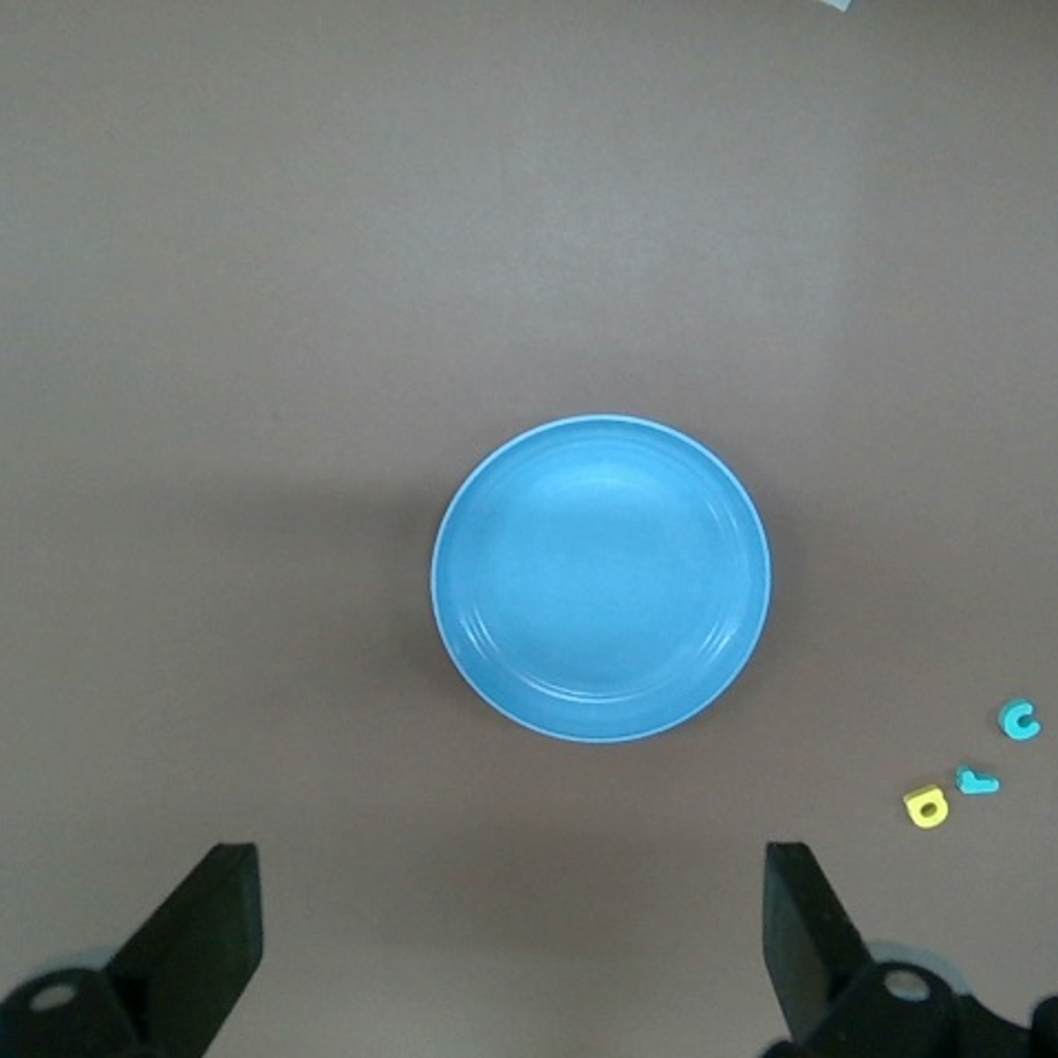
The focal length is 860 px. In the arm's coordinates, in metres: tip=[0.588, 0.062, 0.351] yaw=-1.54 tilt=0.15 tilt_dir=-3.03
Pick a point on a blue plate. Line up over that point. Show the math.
Blue plate: at (602, 571)
Where the gripper would land: (543, 505)
Offset right in the image ≈ 0.035 m
Offset up in the image ≈ -0.043 m
Image right, in the arm's axes = (cos(yaw), sin(yaw)) = (cos(-1.54), sin(-1.54)) = (0.031, -1.000)
Image up, in the arm's axes = (-sin(yaw), cos(yaw)) = (1.000, 0.031)
Move = offset right × image right + offset up × image up = 0.035 × (0.031, -1.000) + (-0.043) × (1.000, 0.031) = (-0.042, -0.036) m
Goal = tip + move = (0.588, 0.062) + (-0.042, -0.036) = (0.546, 0.026) m
Distance to move = √((-0.042)² + (-0.036)²) = 0.055 m
Already lined up (within 0.02 m)? 0.055 ≥ 0.02, so no
